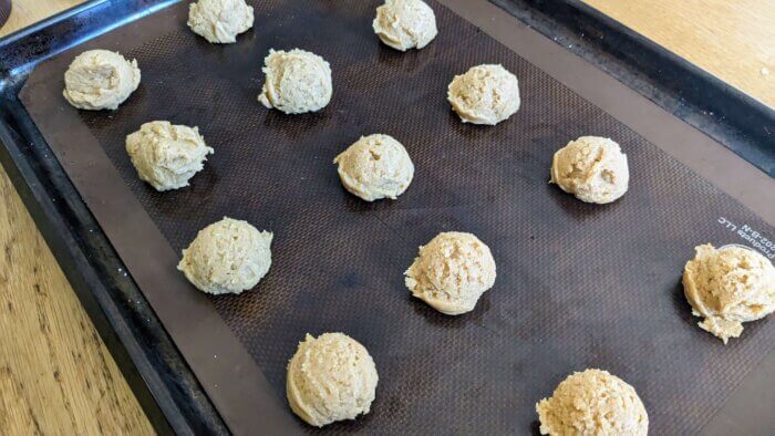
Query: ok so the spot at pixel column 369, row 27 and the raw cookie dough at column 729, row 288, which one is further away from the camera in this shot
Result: The spot at pixel column 369, row 27, by depth.
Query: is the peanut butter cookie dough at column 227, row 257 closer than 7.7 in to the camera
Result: no
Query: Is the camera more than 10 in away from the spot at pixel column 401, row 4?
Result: yes
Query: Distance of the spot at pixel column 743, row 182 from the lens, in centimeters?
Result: Roughly 38 cm.
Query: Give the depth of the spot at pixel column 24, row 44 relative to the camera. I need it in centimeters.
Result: Estimated at 42 cm.
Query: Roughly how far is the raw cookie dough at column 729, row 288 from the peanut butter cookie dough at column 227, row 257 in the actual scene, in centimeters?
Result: Approximately 22 cm.
